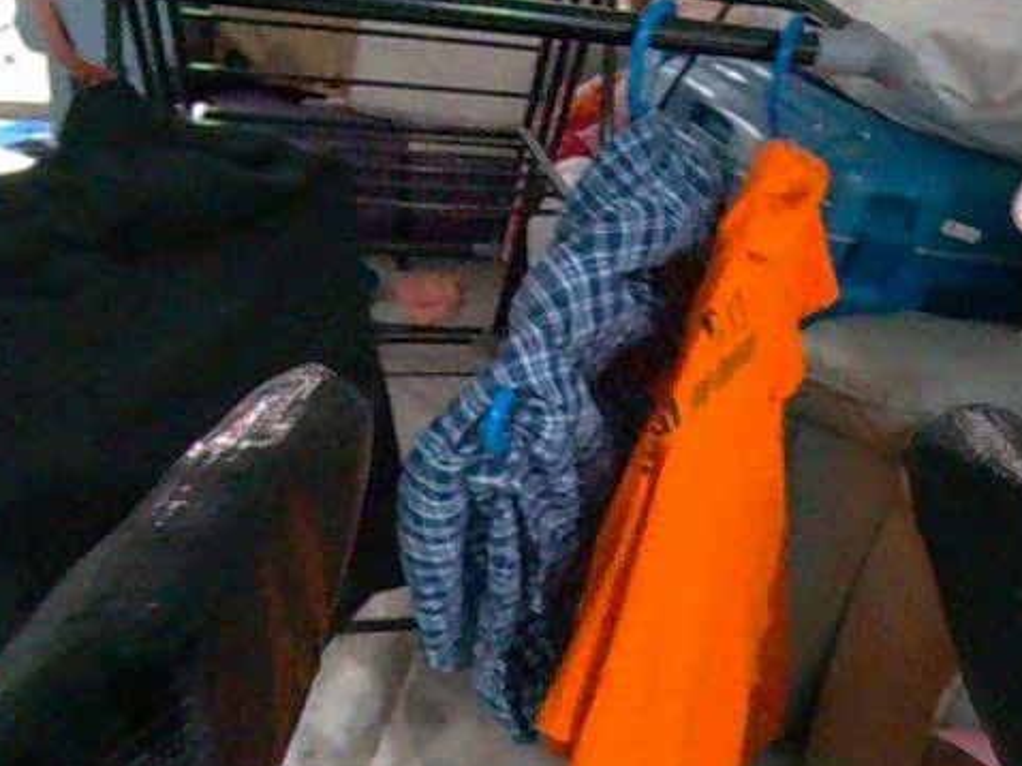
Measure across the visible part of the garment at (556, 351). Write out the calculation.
True size ≈ 31.1 cm
Edges: (444, 668), (639, 120)
Apparent size = √((639 − 444)² + (668 − 120)²) = 582 px
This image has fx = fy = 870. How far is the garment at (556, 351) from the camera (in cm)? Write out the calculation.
Depth = focal length × true size ÷ apparent size = 870 × 31.1 ÷ 582 = 46.5 cm
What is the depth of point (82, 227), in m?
0.360
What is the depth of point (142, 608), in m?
0.060
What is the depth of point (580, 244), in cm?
42.7
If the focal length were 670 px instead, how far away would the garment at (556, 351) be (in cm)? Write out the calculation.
Depth = focal length × true size ÷ apparent size = 670 × 31.1 ÷ 582 = 35.8 cm
